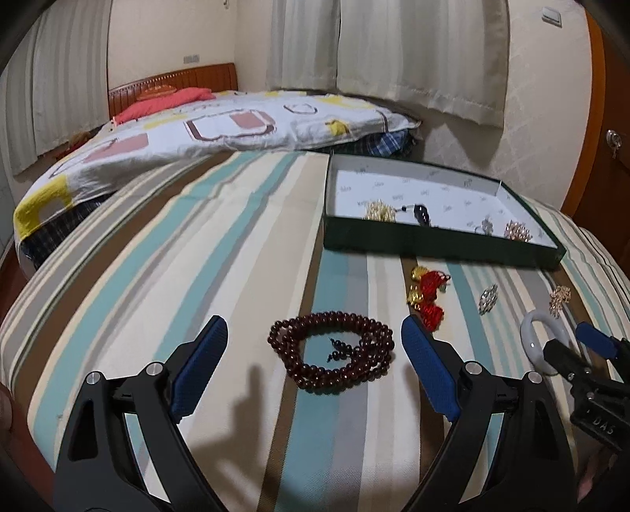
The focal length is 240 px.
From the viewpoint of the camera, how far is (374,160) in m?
0.36

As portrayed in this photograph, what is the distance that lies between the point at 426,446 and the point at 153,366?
141 millimetres

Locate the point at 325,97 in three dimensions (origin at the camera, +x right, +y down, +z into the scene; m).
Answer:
(0.045, -0.756, 0.994)

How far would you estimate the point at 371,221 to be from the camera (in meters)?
0.20

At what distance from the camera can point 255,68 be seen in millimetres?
1767

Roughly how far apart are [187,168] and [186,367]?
0.44m

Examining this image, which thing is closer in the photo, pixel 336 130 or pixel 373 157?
pixel 373 157

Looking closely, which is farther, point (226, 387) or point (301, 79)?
point (301, 79)

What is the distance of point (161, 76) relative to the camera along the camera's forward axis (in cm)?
151.7

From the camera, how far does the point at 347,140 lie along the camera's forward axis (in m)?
0.74

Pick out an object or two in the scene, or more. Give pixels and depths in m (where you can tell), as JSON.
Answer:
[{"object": "striped bedspread", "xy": [221, 244], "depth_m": 0.223}, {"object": "dark red bead bracelet", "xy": [333, 357]}]

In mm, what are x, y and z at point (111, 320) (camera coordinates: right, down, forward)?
(-170, 55, 143)

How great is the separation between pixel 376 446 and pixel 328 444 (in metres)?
0.03

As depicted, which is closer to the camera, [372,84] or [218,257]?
[218,257]

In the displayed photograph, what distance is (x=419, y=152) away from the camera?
0.98 metres

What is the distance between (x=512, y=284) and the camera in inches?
7.58

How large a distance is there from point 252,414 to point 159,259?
0.560 ft

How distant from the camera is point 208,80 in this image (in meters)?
1.84
